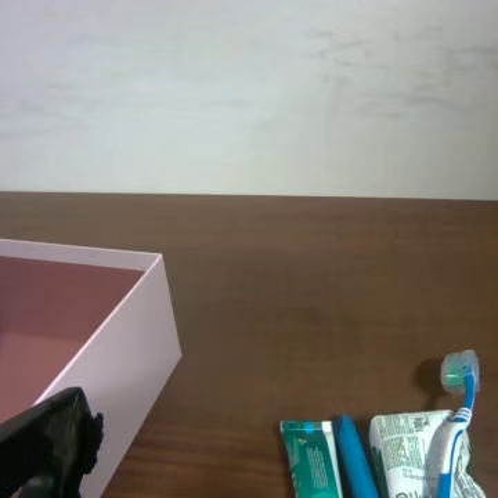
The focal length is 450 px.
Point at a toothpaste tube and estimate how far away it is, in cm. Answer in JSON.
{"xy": [307, 436], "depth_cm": 27.6}
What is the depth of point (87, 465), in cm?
9.3
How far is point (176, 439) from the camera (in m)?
0.285
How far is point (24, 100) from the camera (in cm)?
58.3
